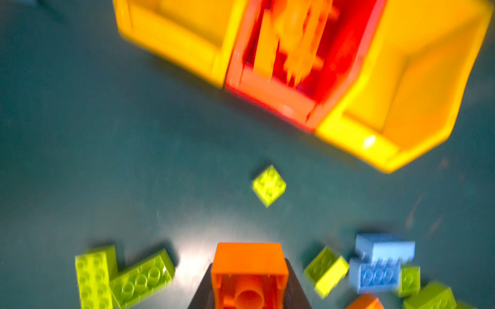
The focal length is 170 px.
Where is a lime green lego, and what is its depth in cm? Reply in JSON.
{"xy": [269, 183], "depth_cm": 21.7}
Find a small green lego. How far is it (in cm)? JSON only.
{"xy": [410, 284], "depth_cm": 25.0}
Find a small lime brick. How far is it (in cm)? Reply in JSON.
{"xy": [325, 271], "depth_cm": 22.5}
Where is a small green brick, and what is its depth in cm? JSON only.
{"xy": [435, 296], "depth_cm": 25.5}
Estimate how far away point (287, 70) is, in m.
0.23
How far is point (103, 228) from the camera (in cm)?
21.2
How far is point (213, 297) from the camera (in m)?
0.07
